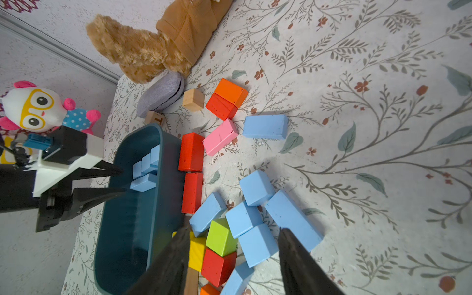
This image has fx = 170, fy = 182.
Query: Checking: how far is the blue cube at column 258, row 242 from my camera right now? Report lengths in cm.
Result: 18 centimeters.
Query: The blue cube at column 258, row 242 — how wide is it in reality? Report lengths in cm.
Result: 4 centimeters.
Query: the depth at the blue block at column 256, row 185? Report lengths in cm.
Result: 20 centimeters.
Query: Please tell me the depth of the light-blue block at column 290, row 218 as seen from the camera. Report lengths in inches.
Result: 7 inches.
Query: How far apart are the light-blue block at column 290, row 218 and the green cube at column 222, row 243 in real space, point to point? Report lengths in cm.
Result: 9 centimeters.
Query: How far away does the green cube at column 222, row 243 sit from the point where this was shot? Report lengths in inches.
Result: 8 inches.
